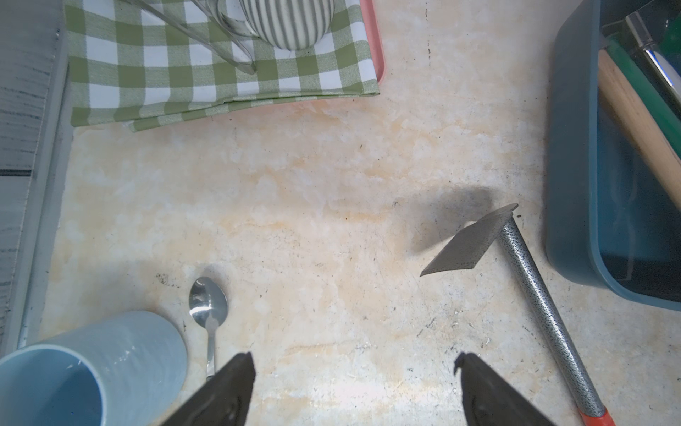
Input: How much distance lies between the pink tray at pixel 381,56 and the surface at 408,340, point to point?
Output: 0.309 m.
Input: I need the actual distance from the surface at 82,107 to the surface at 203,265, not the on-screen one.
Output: 0.185 m.
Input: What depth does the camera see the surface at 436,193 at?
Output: 0.283 m.
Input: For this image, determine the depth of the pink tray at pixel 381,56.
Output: 0.284 m.
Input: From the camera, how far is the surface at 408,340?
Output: 0.262 m.
